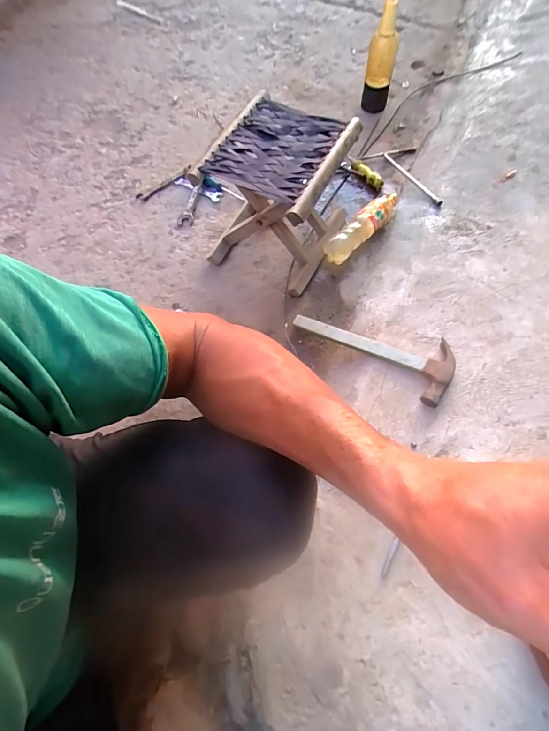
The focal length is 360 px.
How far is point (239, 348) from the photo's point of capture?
0.303 metres

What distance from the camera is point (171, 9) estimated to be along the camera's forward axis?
5.047ft

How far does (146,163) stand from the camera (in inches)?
42.36

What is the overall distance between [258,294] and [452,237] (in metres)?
0.455

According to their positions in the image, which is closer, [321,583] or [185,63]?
[321,583]

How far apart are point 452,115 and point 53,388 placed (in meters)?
1.261

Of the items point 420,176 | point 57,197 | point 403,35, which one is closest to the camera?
point 420,176

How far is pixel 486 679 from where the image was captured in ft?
1.471

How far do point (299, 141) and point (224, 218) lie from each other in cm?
32.7

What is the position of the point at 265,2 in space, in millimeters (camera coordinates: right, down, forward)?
(-34, -1346, 1340)

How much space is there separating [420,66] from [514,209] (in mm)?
761

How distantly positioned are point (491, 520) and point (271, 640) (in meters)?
0.494

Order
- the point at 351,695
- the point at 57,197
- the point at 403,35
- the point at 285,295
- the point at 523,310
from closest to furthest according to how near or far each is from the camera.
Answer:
1. the point at 351,695
2. the point at 523,310
3. the point at 285,295
4. the point at 57,197
5. the point at 403,35

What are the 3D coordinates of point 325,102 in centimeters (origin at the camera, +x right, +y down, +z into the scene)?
(16.3, -83.8, 115.0)

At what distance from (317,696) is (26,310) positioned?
0.579 meters

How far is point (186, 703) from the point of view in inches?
20.79

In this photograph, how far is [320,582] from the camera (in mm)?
533

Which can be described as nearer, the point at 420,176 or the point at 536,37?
the point at 420,176

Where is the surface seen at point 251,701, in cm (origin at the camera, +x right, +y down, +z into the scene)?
(-3.2, 46.9, 50.5)

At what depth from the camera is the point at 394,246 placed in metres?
0.859

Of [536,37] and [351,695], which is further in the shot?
[536,37]

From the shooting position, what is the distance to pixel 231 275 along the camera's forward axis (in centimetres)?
88.8

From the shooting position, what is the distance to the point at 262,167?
0.673m
